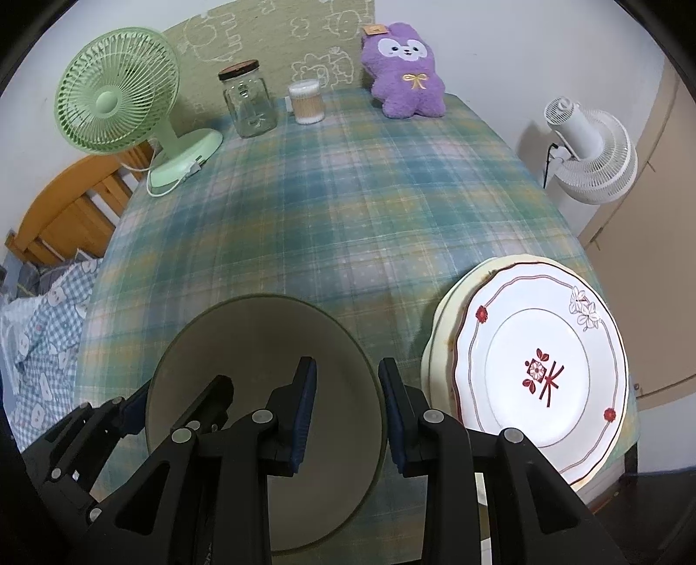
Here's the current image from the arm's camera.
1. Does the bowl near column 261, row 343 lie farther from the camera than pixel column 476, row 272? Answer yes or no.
No
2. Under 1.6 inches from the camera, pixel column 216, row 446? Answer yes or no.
No
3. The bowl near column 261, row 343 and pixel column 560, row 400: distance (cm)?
About 22.2 centimetres
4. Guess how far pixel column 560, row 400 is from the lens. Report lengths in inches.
About 5.9 inches
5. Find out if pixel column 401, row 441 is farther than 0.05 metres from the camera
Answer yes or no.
Yes
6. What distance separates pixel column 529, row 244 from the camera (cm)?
About 24.4 centimetres
